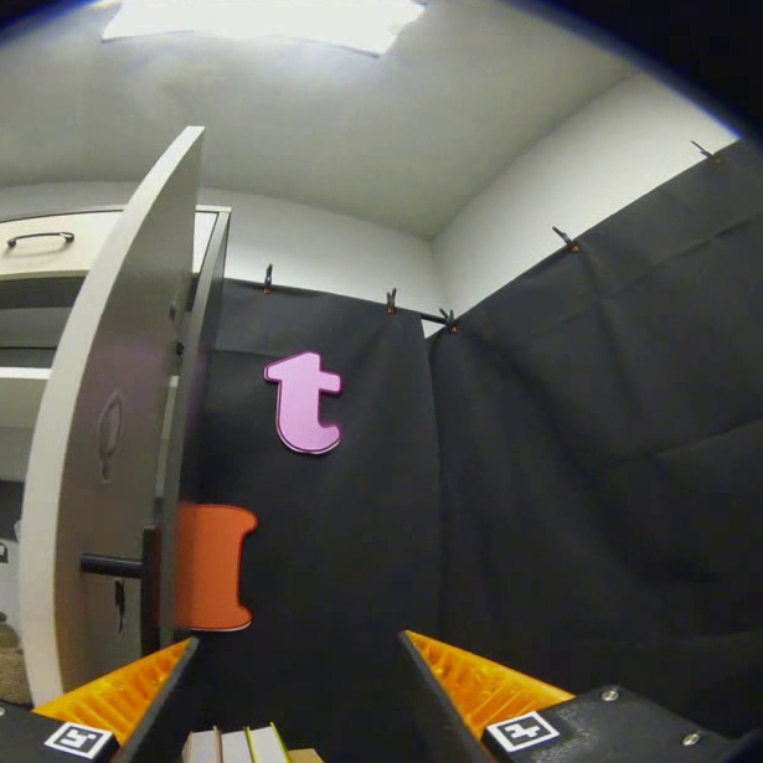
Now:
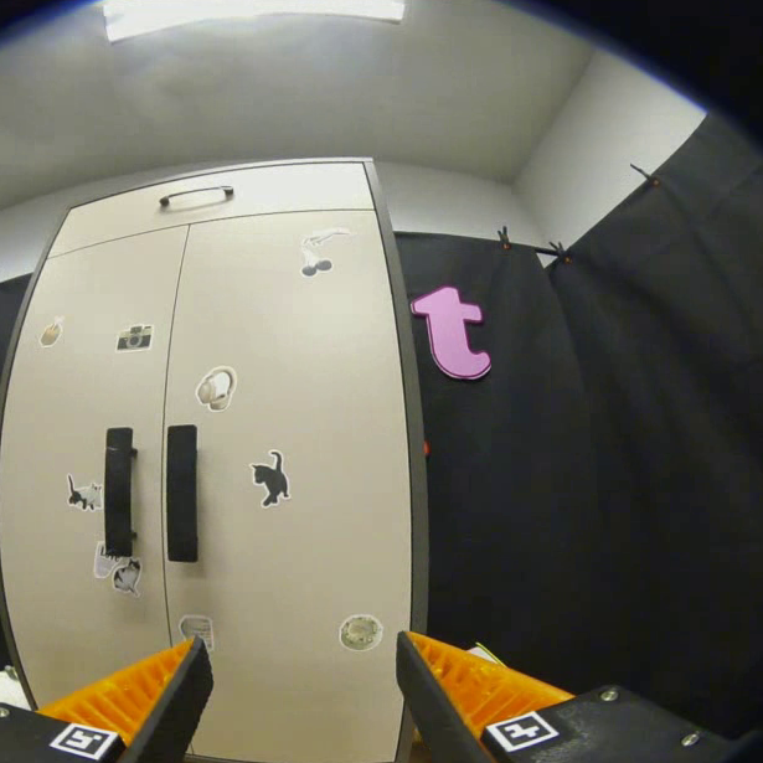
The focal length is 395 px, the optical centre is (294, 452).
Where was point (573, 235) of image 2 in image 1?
[469, 302]
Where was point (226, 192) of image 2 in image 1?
[66, 240]
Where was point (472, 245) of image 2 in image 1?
[354, 306]
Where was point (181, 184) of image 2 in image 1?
[38, 223]
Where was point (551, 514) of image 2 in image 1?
[387, 601]
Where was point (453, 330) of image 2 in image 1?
[305, 400]
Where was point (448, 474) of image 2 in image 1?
[274, 553]
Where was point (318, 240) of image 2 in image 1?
hidden
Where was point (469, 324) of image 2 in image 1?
[324, 394]
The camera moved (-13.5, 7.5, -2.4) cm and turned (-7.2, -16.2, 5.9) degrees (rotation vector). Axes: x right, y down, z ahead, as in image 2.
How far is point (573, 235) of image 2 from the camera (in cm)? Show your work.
Same point in image 1: (469, 302)
Lens distortion: too large to triangulate
Depth by eye: about 115.4 cm
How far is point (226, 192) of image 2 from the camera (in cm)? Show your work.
Same point in image 1: (66, 240)
Lens distortion: too large to triangulate
Depth by eye: about 46.0 cm
